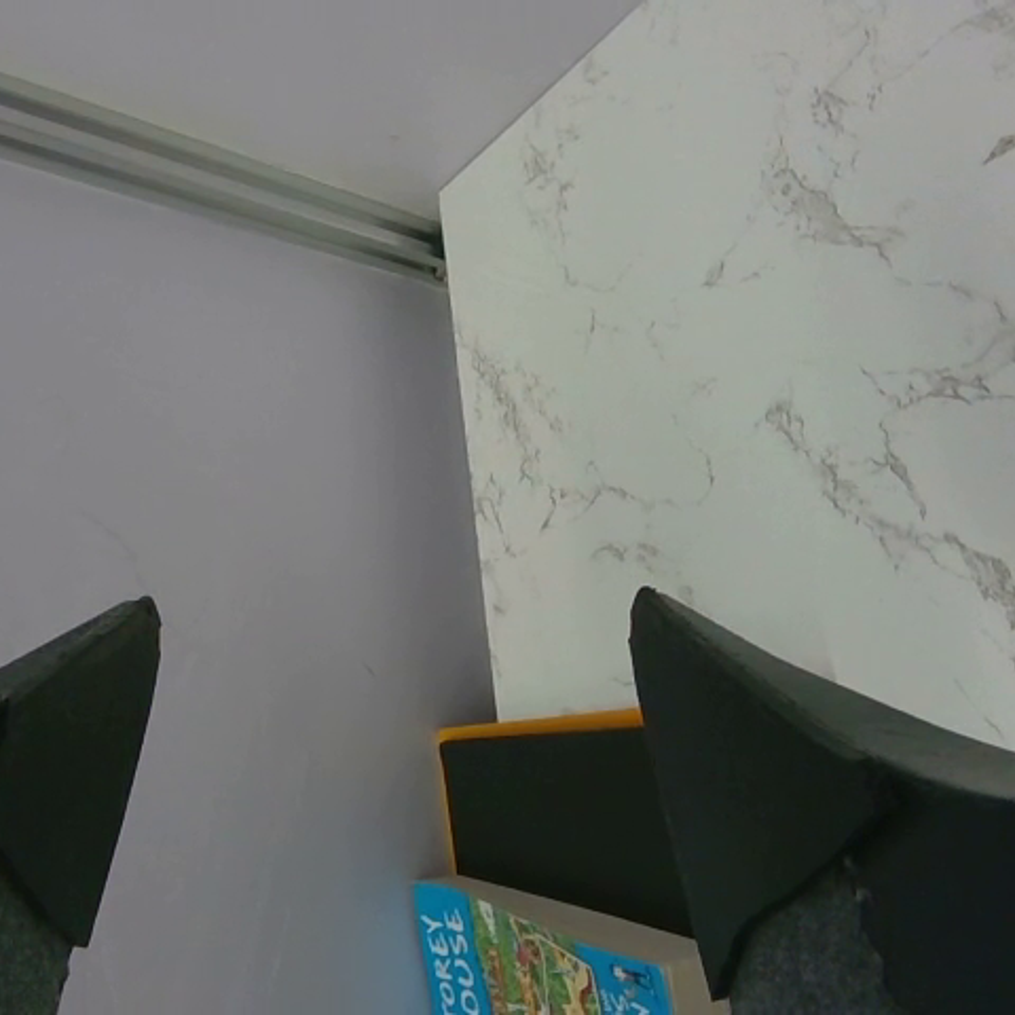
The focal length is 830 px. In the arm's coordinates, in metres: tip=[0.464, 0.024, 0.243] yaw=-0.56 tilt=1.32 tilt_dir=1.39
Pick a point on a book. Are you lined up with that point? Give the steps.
Book: pixel (504, 950)
Spot straight below the gripper: (959, 656)
Offset right in the picture ≈ -0.202 m
Offset up in the picture ≈ -0.126 m
Picture right, in the arm's axes = (cos(yaw), sin(yaw)) = (cos(-0.56), sin(-0.56)) = (0.847, -0.531)
Picture up, in the arm's axes = (-sin(yaw), cos(yaw)) = (0.531, 0.847)
Move = offset right * picture right + offset up * picture up = -0.202 * (0.847, -0.531) + (-0.126) * (0.531, 0.847) = (-0.238, 0.001) m
Target = tip + move = (0.464, 0.024) + (-0.238, 0.001) = (0.226, 0.025) m
Length of the move = sqrt((-0.238)^2 + 0.001^2) = 0.238 m
Lined up (within 0.02 m)? 0.238 >= 0.02, so no
